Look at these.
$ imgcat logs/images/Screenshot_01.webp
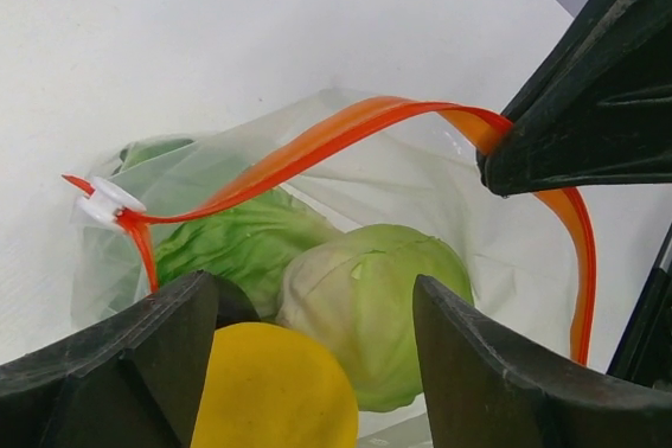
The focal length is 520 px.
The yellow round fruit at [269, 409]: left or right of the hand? left
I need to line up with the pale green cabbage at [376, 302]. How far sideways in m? right: 0.025 metres
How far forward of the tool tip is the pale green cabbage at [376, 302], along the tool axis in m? 0.033 metres
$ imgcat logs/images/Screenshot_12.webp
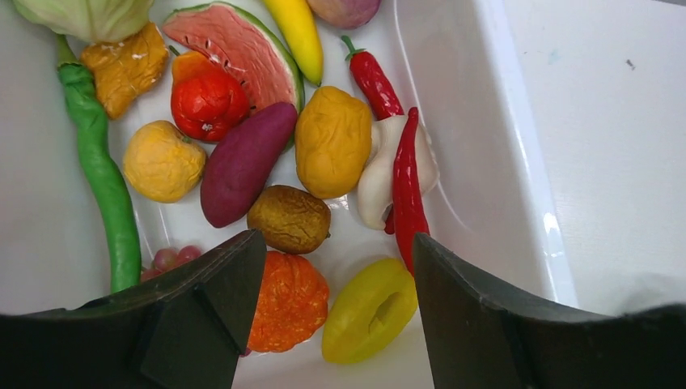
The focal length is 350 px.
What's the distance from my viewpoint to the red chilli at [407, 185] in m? 0.264 metres
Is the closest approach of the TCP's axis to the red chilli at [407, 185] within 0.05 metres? no
